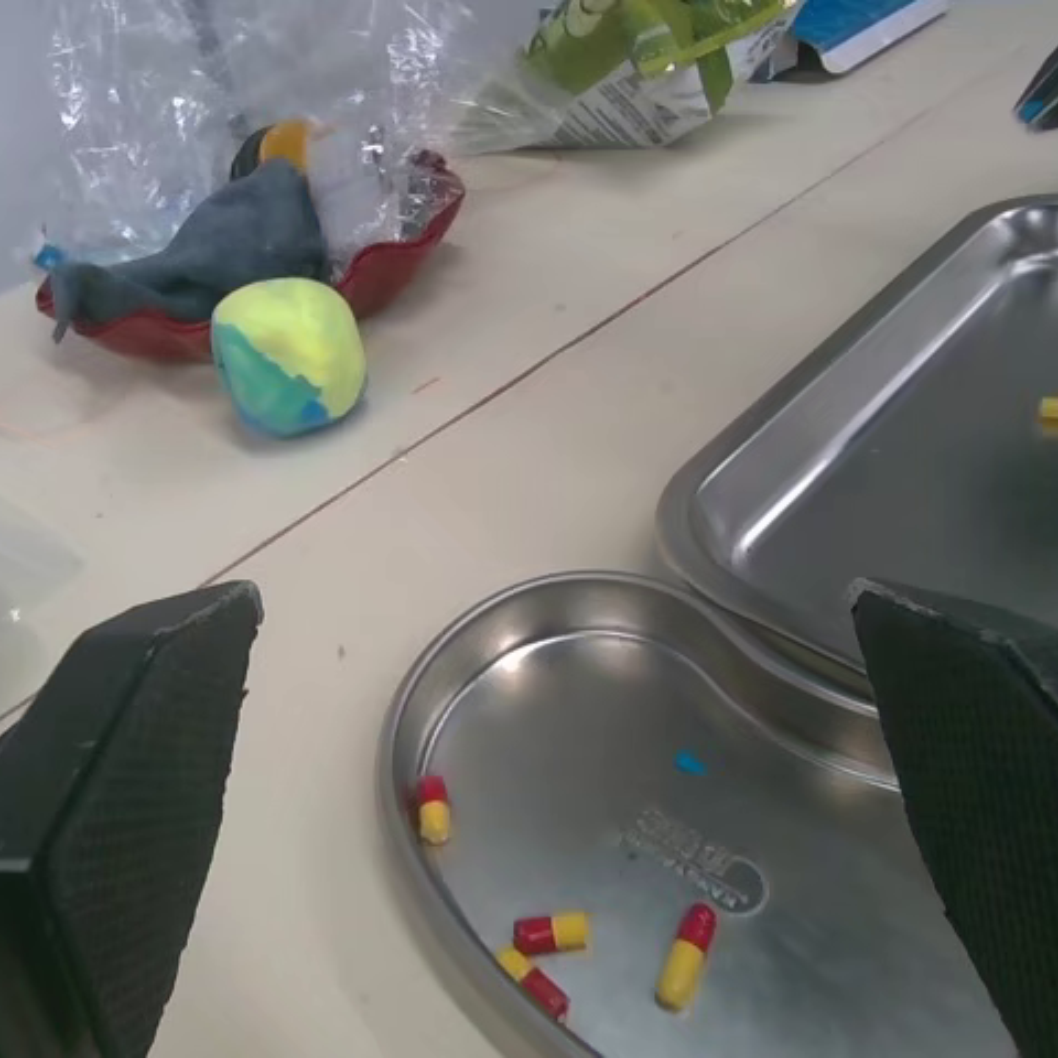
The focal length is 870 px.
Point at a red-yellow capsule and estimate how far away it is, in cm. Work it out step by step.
Position in the image: (682, 975)
Edge pixels: (670, 1008), (707, 905)
Span in the image = √((707 - 670)² + (1008 - 905)²) = 109 px
Physical span ≈ 2.4 cm
Depth = focal length × physical span / span in the image = 870 × 2.4 / 109 = 19.2 cm
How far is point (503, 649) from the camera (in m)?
0.267
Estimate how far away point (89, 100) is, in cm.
44.8
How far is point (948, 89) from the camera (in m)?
0.572
